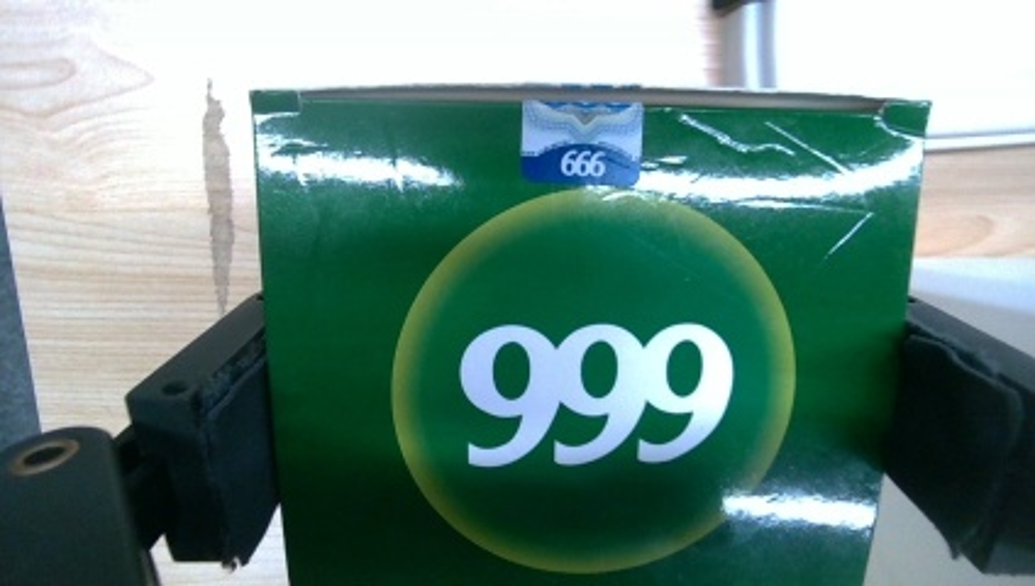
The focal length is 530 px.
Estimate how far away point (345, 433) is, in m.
0.072
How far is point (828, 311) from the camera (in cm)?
7.3
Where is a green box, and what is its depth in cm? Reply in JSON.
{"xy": [587, 272], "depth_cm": 7.0}
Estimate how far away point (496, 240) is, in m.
0.068
